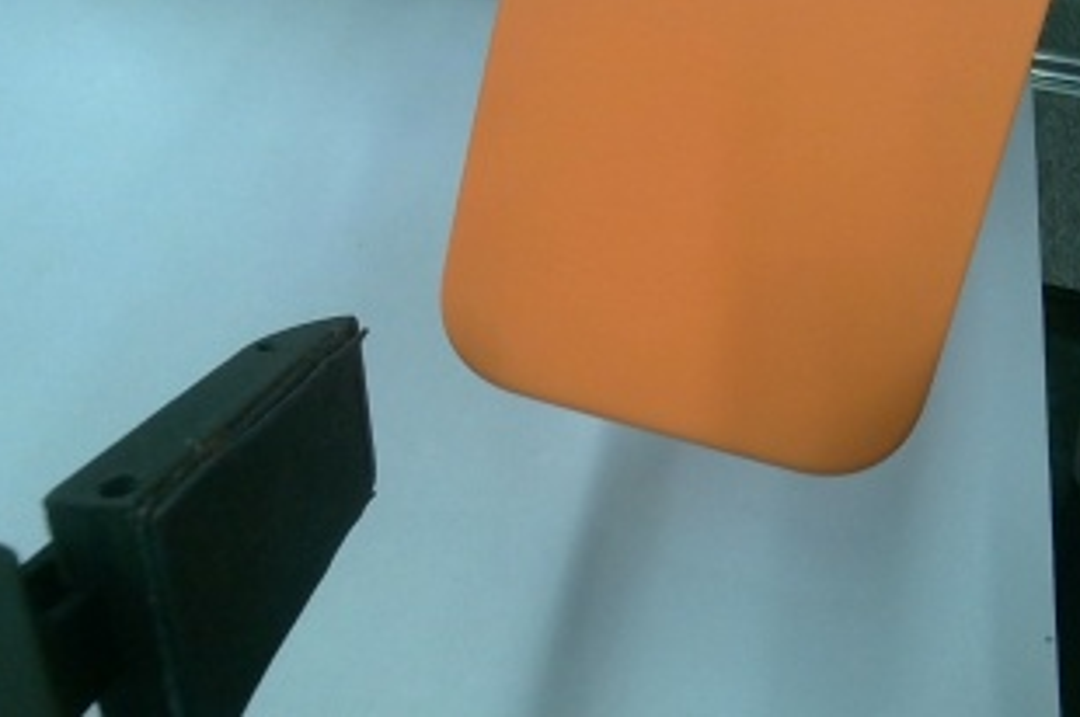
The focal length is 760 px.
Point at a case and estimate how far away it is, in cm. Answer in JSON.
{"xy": [757, 158], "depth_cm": 10.6}
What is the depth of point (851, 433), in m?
0.111
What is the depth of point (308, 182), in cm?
23.7
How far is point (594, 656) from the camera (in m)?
0.168
